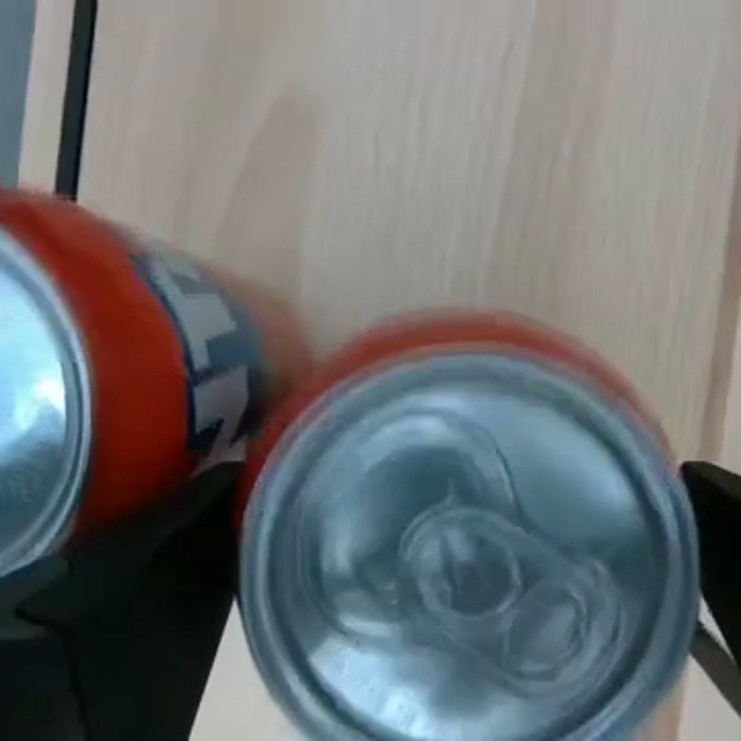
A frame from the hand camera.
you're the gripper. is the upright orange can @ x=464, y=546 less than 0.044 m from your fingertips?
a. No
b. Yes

b.

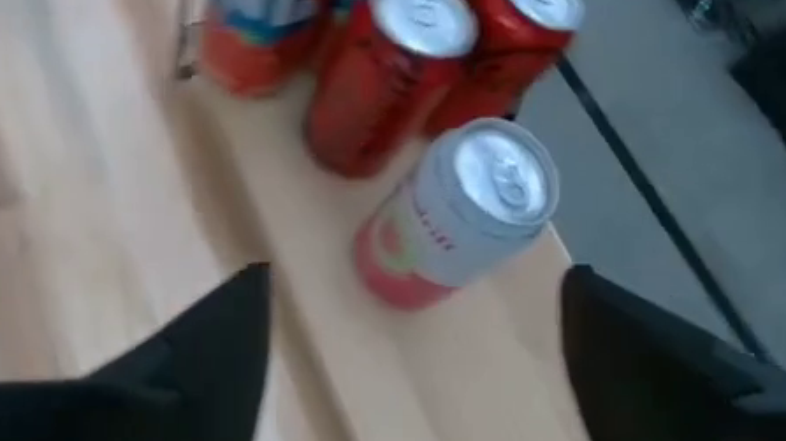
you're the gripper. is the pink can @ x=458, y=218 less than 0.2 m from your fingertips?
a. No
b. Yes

b.

